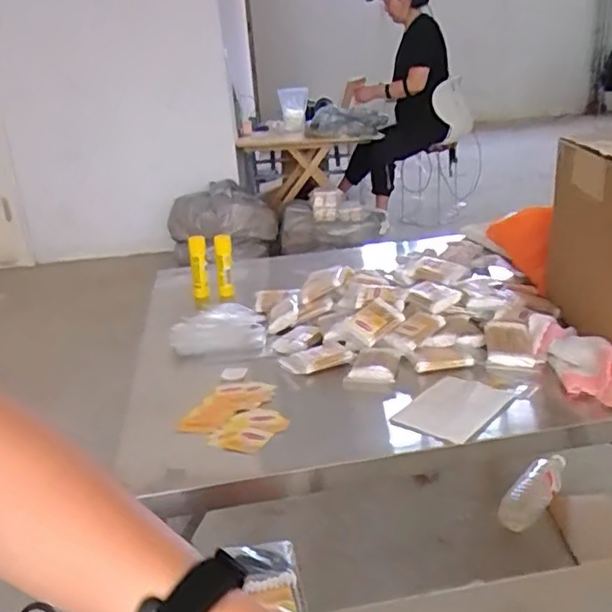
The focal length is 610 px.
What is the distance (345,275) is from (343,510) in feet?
1.481

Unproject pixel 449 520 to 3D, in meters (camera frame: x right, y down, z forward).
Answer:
(0.285, 0.426, 1.221)

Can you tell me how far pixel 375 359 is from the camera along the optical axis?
827 millimetres

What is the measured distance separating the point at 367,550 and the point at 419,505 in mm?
167

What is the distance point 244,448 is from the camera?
2.178 ft

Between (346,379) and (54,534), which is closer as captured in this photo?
(54,534)

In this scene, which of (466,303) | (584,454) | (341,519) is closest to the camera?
(466,303)

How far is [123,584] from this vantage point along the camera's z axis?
302mm

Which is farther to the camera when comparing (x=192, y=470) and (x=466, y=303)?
(x=466, y=303)

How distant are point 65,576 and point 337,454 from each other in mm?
375

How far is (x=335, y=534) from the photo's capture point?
43.95 inches

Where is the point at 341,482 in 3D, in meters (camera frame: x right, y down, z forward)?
(0.069, 0.343, 1.192)

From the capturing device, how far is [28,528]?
0.305m

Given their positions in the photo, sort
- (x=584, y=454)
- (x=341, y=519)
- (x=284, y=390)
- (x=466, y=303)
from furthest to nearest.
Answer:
(x=584, y=454)
(x=341, y=519)
(x=466, y=303)
(x=284, y=390)

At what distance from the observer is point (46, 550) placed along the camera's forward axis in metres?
0.304

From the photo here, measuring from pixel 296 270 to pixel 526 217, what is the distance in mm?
456

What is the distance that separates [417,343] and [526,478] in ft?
1.984

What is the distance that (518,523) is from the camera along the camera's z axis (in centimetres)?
116.8

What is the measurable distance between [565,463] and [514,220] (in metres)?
0.533

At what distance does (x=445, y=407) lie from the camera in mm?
708

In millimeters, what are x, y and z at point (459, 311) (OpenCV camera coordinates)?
(221, 7, 886)

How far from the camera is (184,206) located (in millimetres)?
2884

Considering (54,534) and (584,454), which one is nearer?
(54,534)
